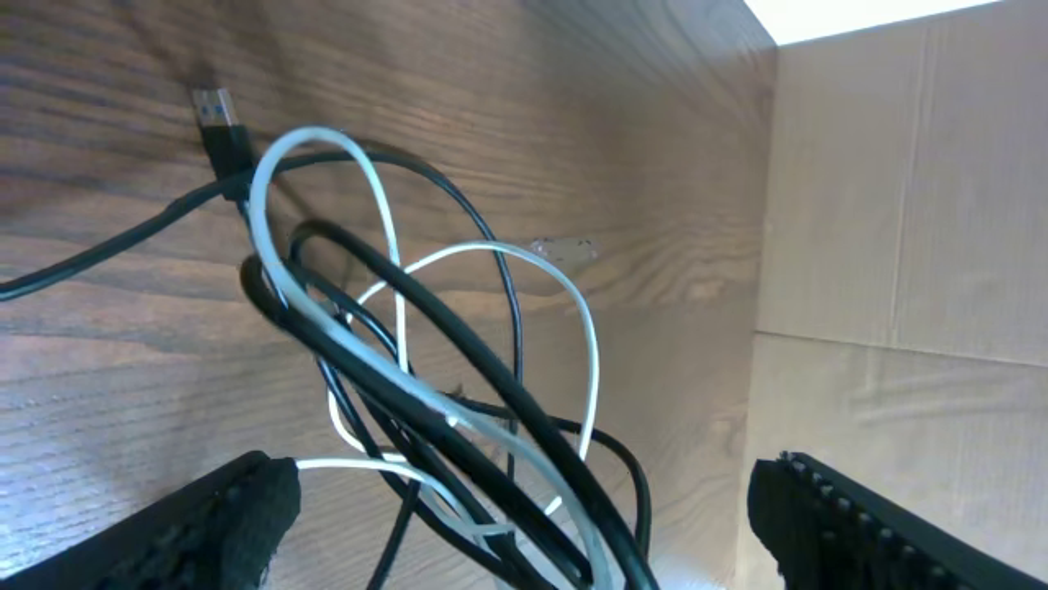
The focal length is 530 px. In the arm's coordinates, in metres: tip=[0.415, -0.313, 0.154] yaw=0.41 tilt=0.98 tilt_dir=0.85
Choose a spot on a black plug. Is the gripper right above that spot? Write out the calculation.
Black plug: pixel (215, 112)
Where the gripper would land: (167, 362)
Offset right in the picture: about 0.018 m
Offset up in the picture: about 0.091 m
Picture right, in the arm's axes = (cos(yaw), sin(yaw)) = (cos(0.41), sin(0.41)) = (0.917, 0.399)
Picture up, in the arm's axes = (-sin(yaw), cos(yaw)) = (-0.399, 0.917)
Move = offset right * picture right + offset up * picture up = 0.018 * (0.917, 0.399) + 0.091 * (-0.399, 0.917) = (-0.020, 0.091) m
Goal = tip + move = (0.415, -0.313) + (-0.020, 0.091) = (0.395, -0.222) m
Length of the move = sqrt((-0.020)^2 + 0.091^2) = 0.093 m
Lined up (within 0.02 m)? 0.093 >= 0.02, so no
